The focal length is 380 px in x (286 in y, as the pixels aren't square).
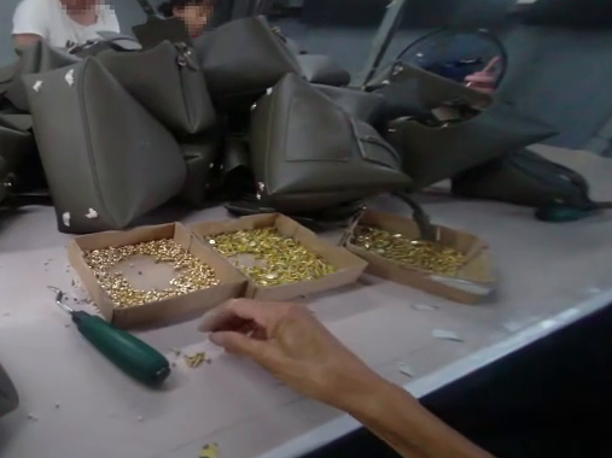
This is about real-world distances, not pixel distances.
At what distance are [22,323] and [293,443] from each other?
0.248m

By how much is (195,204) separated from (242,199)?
0.081 m

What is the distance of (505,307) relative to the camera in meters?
0.568

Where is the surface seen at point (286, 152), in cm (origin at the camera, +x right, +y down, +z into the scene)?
(-2.5, -14.1, 56.2)

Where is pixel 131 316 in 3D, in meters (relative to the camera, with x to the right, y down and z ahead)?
(-0.148, 0.108, 0.322)

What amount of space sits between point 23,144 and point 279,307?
0.470m

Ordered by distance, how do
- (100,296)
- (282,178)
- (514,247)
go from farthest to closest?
(514,247)
(282,178)
(100,296)

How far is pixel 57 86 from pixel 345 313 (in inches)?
19.05

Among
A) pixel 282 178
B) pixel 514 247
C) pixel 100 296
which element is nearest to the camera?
pixel 100 296

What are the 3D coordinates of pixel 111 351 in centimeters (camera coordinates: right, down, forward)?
(-15.1, 13.8, 28.9)

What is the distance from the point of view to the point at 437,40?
1.824 meters

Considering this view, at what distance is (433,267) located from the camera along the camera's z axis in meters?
0.610

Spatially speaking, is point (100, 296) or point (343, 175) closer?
point (100, 296)

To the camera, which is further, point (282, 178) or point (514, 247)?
point (514, 247)

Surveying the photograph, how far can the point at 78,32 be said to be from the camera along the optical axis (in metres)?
1.264

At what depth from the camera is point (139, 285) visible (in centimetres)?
38.7

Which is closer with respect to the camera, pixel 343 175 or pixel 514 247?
pixel 343 175

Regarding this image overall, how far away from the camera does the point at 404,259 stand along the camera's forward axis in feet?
1.995

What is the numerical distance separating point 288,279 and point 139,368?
0.227 metres

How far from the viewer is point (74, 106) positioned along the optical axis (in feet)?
1.289

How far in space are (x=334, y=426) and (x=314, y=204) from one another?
1.114 ft

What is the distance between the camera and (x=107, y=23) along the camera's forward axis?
1335 mm

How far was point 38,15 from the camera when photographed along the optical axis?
3.666ft
